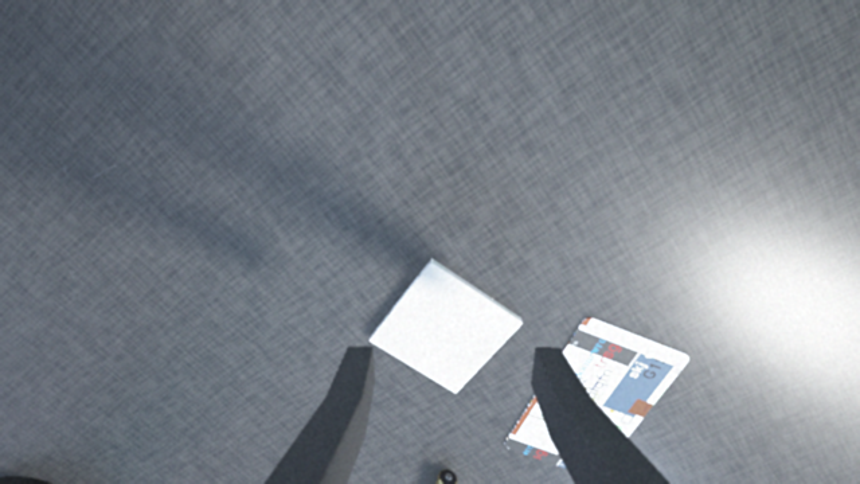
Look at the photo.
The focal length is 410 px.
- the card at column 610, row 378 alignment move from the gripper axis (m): 0.077 to the right, then 0.035 down
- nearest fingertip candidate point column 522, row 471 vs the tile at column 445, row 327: tile at column 445, row 327
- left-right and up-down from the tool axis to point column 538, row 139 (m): 0.033 to the right, then 0.076 up
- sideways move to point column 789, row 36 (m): 0.114 to the right
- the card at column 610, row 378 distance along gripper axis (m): 0.036
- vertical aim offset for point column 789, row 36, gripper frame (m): 0.110 up
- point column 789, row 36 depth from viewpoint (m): 0.140
